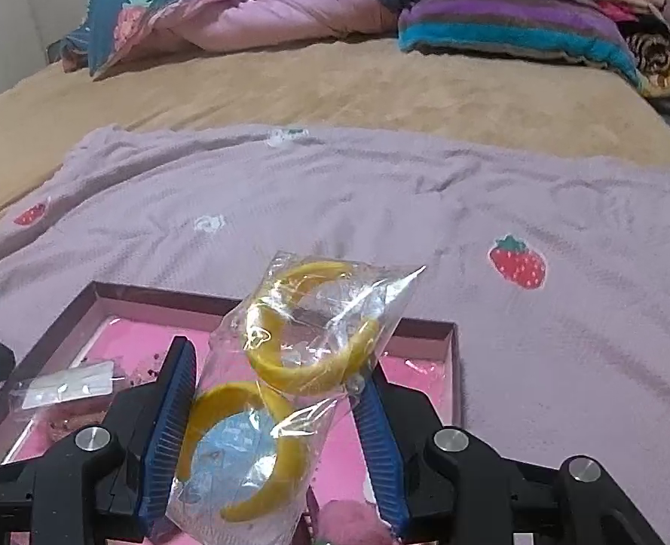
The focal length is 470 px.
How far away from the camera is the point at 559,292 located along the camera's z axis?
0.371 m

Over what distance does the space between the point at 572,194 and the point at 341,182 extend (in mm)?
280

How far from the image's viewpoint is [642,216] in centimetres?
45.0

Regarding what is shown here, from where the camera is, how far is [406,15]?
3.373 ft

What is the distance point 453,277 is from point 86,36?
1.464 meters

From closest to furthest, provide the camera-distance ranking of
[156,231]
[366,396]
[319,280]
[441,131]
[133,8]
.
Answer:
[366,396], [319,280], [156,231], [441,131], [133,8]

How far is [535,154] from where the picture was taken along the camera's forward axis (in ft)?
1.893

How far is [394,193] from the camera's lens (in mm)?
507

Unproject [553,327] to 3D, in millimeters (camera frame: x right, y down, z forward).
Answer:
(177, 46, 342)

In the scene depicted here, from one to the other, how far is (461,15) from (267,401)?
1.108 metres

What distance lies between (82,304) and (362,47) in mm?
1002

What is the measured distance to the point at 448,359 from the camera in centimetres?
31.8

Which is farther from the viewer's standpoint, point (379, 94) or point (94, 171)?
point (379, 94)

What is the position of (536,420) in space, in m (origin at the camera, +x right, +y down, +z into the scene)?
(0.139, 0.101, 0.281)

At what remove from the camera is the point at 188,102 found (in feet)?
2.824

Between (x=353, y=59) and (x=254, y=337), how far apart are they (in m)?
1.012

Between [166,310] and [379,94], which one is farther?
[379,94]

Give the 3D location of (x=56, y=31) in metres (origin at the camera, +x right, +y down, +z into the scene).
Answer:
(-1.646, -1.452, 2.141)

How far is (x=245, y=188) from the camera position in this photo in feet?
1.718

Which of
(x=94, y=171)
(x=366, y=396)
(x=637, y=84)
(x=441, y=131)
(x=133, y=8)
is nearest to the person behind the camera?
(x=366, y=396)

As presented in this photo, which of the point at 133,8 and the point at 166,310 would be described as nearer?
the point at 166,310

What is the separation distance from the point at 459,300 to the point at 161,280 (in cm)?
26.7

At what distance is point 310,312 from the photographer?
0.126 meters
